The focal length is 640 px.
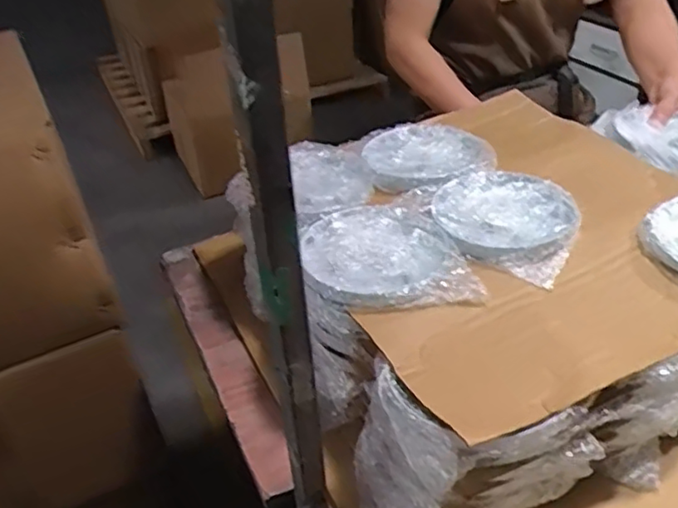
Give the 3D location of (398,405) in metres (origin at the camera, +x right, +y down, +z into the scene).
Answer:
(0.042, 0.108, 0.457)

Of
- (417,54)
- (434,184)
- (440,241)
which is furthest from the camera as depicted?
(417,54)

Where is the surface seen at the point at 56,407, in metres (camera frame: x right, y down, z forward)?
(-0.392, 0.212, 0.890)

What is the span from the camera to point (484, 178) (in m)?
0.67

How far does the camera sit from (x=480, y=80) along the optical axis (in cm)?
107.5

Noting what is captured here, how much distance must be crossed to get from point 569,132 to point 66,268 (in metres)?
0.63

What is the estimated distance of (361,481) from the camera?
532 millimetres

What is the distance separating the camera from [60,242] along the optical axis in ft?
2.49

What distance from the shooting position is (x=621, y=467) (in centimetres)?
53.7

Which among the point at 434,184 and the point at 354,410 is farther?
the point at 434,184

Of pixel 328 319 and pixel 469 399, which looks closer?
pixel 469 399

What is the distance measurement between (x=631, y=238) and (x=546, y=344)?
0.552 ft

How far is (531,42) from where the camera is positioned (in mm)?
1015

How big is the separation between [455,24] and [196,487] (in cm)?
82.2

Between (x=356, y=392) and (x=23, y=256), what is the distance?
455 millimetres

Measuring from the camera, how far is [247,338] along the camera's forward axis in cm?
71.2

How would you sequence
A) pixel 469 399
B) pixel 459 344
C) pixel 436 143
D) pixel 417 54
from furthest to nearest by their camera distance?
pixel 417 54 → pixel 436 143 → pixel 459 344 → pixel 469 399

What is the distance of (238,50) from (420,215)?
358 millimetres

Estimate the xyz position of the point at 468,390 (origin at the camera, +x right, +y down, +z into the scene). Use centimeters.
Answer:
(9.4, 9.9, 46.6)

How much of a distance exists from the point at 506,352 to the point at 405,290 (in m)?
0.10

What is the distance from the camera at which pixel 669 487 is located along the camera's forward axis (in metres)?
0.53

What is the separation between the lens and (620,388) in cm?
46.9

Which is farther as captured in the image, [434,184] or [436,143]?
[436,143]
